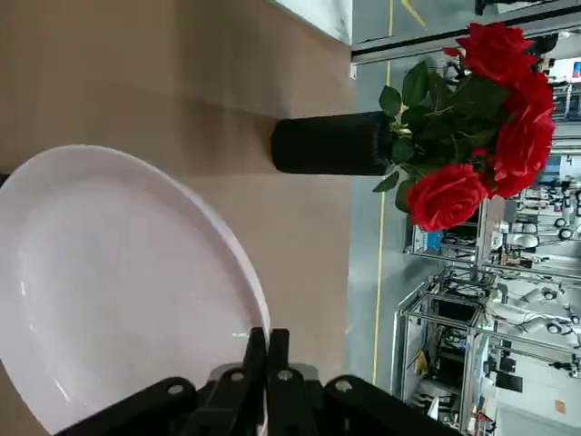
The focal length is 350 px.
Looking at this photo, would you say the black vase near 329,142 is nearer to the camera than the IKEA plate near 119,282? nope
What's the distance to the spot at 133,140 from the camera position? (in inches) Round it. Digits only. 16
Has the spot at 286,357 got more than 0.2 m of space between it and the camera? nope
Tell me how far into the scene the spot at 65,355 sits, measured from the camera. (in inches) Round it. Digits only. 8
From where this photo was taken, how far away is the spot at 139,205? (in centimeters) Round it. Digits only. 16
